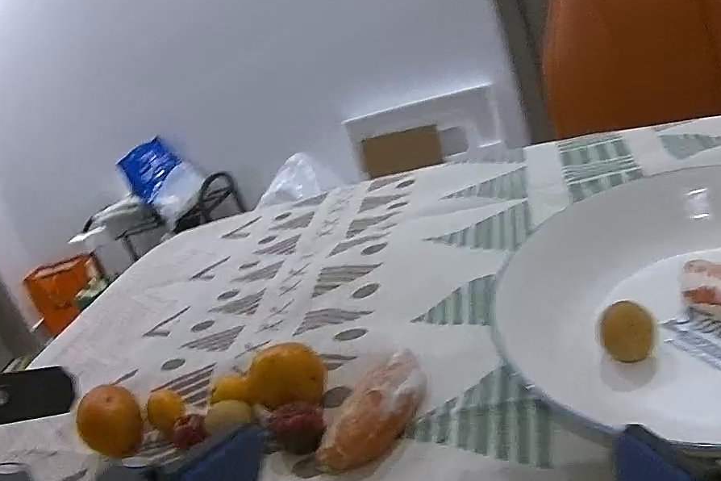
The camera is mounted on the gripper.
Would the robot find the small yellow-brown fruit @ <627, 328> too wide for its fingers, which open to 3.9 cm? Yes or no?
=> No.
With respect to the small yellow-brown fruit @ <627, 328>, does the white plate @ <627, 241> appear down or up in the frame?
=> Up.
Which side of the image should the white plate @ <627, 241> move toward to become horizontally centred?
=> Left.
